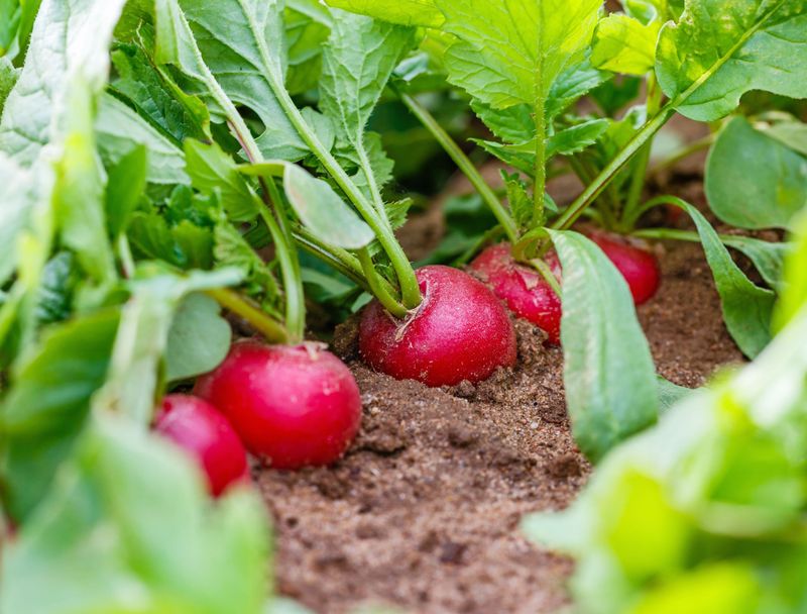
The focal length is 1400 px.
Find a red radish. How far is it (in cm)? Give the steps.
Pixel: (286, 403)
Edges: (210, 373), (357, 431)
Size in the image = sqrt((357 - 210)^2 + (431 - 373)^2) = 158 px
True size: about 3.1 cm
Depth = focal length * true size / size in the image = 1400 * 3.1 / 158 = 27.5 cm
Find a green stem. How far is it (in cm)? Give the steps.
Pixel: (355, 198)
Edges: (268, 75), (422, 299)
Size in the image = sqrt((422 - 268)^2 + (299 - 75)^2) = 272 px
True size: about 6.1 cm
Depth = focal length * true size / size in the image = 1400 * 6.1 / 272 = 31.4 cm
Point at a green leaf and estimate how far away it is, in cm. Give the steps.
Pixel: (601, 349)
Edges: (579, 234), (617, 442)
Size in the image = sqrt((617 - 579)^2 + (442 - 234)^2) = 211 px
True size: about 4.0 cm
Depth = focal length * true size / size in the image = 1400 * 4.0 / 211 = 26.5 cm
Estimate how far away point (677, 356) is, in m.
0.353
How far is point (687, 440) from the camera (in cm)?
22.8
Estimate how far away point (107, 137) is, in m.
0.276
